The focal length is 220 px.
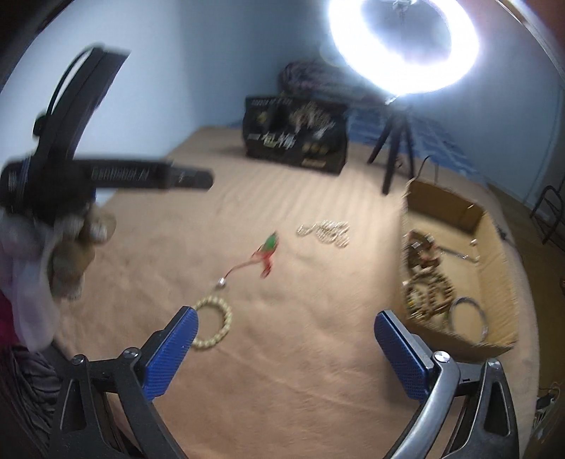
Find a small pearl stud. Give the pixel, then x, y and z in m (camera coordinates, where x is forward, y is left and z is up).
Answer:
(221, 282), at (0.255, 0.076, -0.046)

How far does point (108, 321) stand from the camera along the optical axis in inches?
8.48

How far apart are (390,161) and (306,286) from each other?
303 mm

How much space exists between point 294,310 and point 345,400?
0.373 ft

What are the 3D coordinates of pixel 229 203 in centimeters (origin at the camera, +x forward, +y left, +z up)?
(36.8, 9.6, 7.3)

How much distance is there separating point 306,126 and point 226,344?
1.355 feet

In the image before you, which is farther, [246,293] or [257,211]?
[257,211]

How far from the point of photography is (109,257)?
0.954ft

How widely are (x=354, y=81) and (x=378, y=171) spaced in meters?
0.80

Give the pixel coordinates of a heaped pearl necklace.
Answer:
[327,231]

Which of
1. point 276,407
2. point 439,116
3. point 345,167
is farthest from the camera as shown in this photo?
point 439,116

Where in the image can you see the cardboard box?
(494, 268)

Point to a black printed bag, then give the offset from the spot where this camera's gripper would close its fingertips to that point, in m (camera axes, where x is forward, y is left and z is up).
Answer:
(295, 136), offset (0.290, -0.022, 0.267)

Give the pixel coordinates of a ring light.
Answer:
(403,46)

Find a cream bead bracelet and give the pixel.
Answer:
[214,323]

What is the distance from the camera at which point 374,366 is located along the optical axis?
18.5 centimetres

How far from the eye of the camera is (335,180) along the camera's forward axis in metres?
0.41

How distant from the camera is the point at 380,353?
19.3cm

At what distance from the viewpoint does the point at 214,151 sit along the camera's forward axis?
1.742ft

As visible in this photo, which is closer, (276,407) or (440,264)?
(276,407)

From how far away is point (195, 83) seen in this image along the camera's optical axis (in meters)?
0.54

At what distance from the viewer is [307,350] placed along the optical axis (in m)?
0.20

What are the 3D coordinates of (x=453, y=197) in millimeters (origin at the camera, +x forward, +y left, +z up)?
(287, -295, 84)
